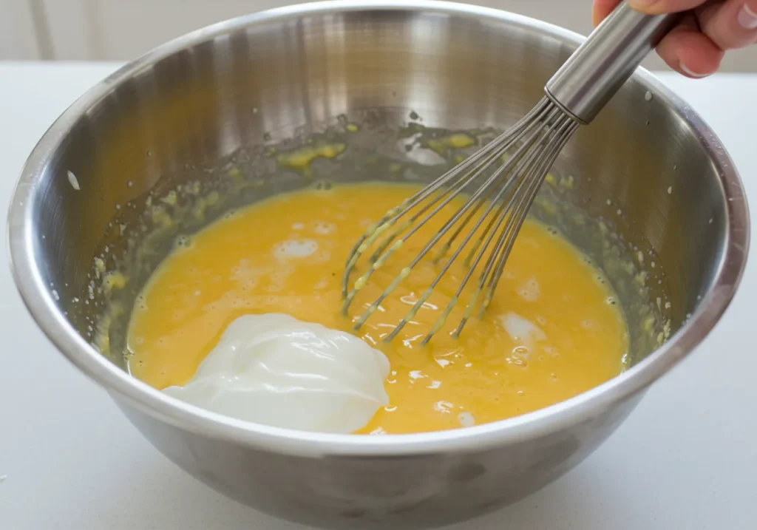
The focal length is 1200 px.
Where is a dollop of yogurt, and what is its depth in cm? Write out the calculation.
Position in the image: (290, 375)
Edge pixels: (164, 389), (382, 381)
Apparent size = √((382 − 164)² + (389 − 381)²) = 218 px
Real size ≈ 7.0 cm
Distance from the camera = focal length × real size ÷ apparent size = 1200 × 7.0 ÷ 218 = 38.5 cm
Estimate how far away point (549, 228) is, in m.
0.48
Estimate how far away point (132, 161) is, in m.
0.43
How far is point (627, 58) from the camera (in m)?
0.36
